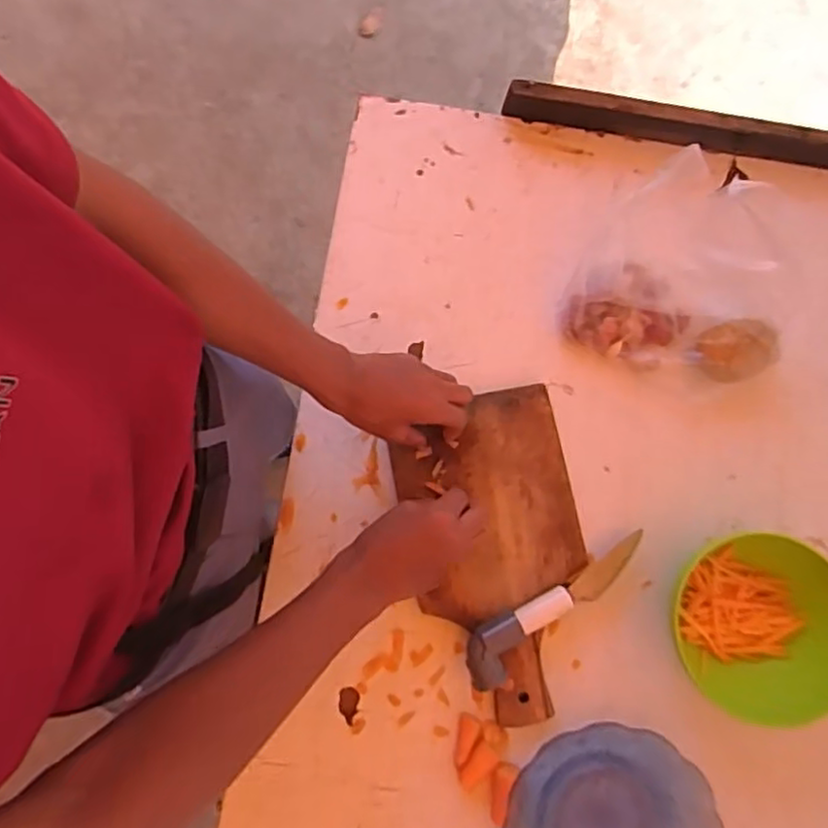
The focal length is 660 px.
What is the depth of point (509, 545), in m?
0.61
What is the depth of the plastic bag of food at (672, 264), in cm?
61.2
